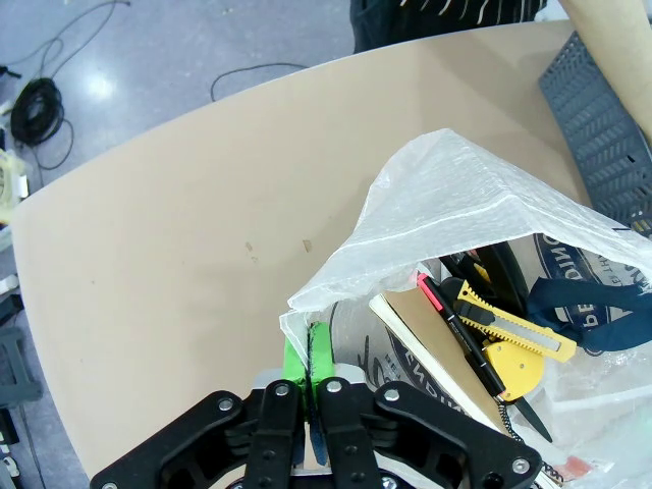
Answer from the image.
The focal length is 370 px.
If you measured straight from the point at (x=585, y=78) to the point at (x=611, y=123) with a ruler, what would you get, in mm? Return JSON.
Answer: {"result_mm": 54}
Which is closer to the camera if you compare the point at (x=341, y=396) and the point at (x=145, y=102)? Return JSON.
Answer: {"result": "point at (x=341, y=396)"}
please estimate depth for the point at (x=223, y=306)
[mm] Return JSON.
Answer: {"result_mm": 359}
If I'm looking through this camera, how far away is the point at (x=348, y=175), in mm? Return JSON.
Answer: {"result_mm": 372}
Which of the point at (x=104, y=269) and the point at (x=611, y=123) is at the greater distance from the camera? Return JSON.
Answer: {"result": "point at (x=104, y=269)"}
